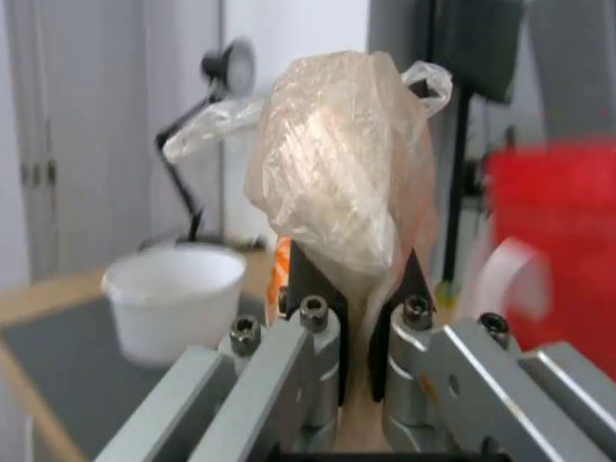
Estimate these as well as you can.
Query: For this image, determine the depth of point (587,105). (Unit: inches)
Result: The camera is 55.1in from point (587,105).
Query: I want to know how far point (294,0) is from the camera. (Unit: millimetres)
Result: Somewhere near 979mm.
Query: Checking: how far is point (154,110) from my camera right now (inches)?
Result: That's 54.5in.
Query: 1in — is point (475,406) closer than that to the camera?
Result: no
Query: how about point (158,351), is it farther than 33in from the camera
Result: no
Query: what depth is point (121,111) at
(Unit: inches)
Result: Roughly 50.4in from the viewpoint.
